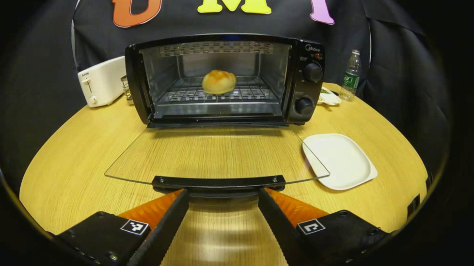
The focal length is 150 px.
Give me the width of the round golden bun, please. A rough figure will do. -> 7 cm
I need the actual distance from the round golden bun near (219, 80) to the white toaster near (99, 77), not the on-screen one. A rough figure will do. -> 39 cm
Compute the depth of the round golden bun in camera coordinates. A rough figure will do. -> 28 cm
depth of the bottle
A rough figure will do. -> 35 cm
